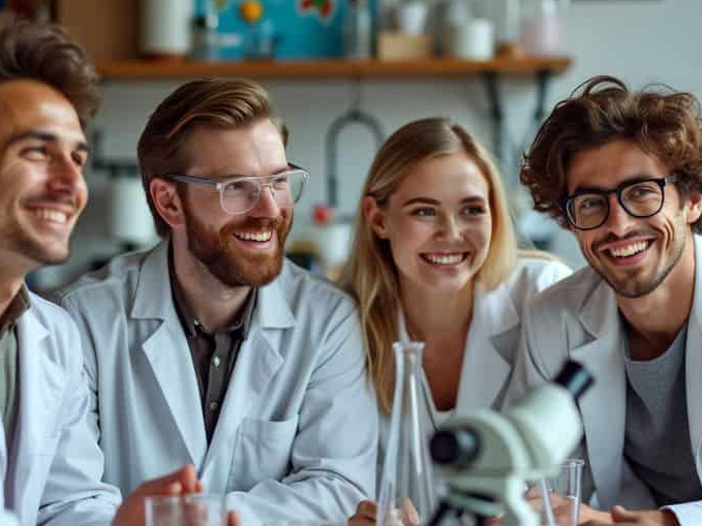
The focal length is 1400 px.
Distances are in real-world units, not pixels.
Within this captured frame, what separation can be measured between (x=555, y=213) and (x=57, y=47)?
958mm

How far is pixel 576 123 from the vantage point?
2.49m

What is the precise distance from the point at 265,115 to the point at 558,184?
1.87 feet

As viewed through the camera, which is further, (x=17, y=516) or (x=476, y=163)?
(x=476, y=163)

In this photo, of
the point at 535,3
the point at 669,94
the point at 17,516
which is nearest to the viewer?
the point at 17,516

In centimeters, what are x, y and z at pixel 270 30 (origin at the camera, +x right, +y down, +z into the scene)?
(-30, -87, 526)

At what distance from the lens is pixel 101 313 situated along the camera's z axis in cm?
261

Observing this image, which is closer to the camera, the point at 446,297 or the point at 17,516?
the point at 17,516

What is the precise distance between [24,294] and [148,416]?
1.43 ft

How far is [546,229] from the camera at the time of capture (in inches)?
198

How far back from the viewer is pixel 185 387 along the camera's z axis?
8.42 feet

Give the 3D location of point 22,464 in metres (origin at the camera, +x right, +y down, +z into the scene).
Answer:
(-0.49, 0.30, 2.10)

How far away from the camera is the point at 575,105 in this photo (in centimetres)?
249

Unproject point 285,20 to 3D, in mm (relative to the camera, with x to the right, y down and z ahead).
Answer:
(-243, -910, 5265)

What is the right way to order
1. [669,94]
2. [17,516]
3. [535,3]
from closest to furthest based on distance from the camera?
[17,516] < [669,94] < [535,3]

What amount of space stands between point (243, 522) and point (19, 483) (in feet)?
1.90

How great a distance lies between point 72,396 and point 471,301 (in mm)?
917

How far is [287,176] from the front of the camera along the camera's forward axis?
104 inches

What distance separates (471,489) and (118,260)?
5.10 ft

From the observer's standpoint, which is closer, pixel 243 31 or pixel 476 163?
pixel 476 163

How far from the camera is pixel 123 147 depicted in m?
5.36

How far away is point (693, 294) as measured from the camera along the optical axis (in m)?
2.51

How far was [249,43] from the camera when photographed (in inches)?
204
